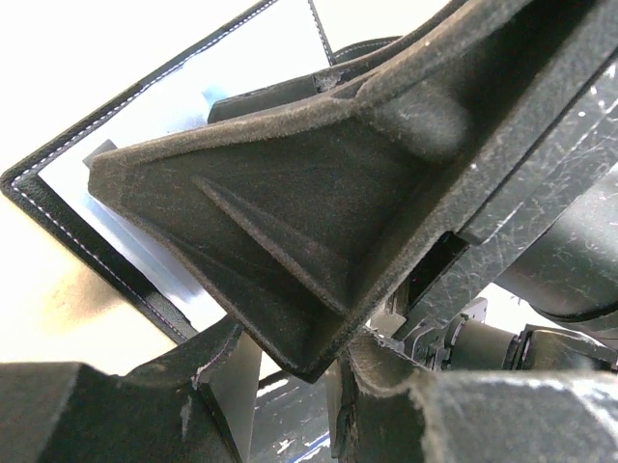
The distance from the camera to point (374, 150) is 73 mm.
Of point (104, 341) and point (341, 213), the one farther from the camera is point (104, 341).
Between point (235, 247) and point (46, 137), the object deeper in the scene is point (46, 137).
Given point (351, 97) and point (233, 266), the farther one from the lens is point (233, 266).
